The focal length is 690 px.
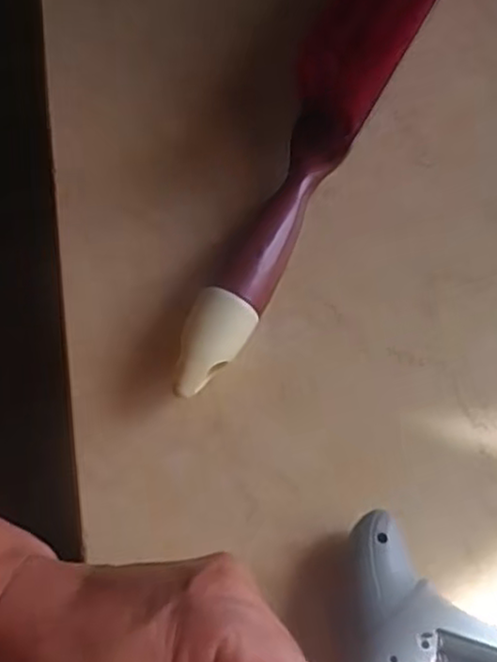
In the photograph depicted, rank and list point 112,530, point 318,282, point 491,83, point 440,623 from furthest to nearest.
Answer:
point 491,83, point 318,282, point 112,530, point 440,623

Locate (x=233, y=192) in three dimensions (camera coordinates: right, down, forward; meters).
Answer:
(-0.008, -0.076, 0.377)

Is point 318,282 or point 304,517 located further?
point 318,282

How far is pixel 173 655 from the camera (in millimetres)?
233

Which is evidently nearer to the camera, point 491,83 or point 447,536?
point 447,536

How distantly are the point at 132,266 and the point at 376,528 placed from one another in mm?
179

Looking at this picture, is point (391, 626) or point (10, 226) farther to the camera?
point (10, 226)

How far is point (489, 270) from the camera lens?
363 mm

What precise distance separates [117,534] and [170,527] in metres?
0.024

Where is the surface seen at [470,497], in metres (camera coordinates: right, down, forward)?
(0.102, 0.076, 0.327)

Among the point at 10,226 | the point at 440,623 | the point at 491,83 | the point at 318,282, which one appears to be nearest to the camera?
the point at 440,623

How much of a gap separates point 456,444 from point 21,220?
3.026 ft

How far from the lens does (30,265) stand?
3.802 feet

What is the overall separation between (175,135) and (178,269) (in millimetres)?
84

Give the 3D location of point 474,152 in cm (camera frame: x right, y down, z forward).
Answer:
(12.7, -10.0, 38.5)

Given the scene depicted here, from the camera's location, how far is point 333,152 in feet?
1.184

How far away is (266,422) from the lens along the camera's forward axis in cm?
34.0

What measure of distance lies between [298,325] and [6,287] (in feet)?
3.029

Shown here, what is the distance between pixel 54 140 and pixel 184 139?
7.4 centimetres

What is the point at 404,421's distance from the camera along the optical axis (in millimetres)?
339

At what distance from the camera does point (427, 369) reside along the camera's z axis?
34.8cm

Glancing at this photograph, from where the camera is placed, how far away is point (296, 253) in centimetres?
36.0

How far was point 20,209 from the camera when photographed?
42.78 inches
